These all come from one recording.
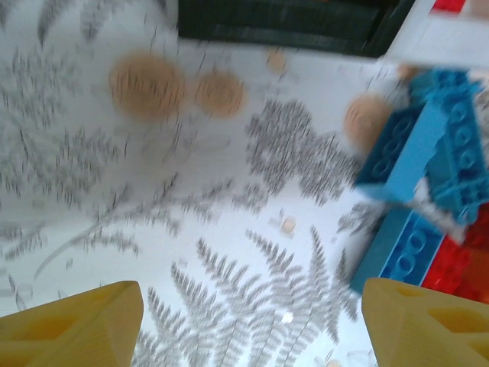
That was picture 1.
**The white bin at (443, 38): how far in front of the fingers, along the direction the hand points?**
roughly 12.7 cm

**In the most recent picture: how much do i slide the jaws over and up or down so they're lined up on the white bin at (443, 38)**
right 11.5 cm, up 7.3 cm

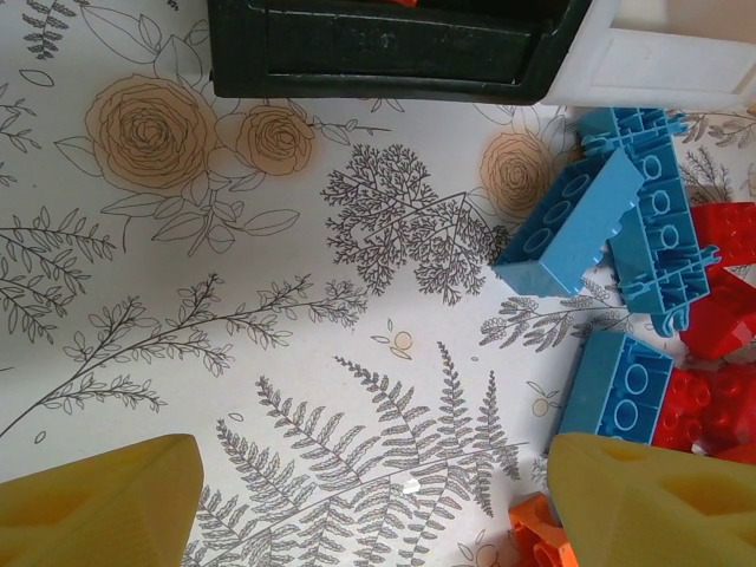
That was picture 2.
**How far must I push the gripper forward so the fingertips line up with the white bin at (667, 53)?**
roughly 13.7 cm

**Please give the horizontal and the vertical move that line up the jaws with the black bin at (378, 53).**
left 0.3 cm, up 7.4 cm

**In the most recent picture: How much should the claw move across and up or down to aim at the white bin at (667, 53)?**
right 11.3 cm, up 7.5 cm

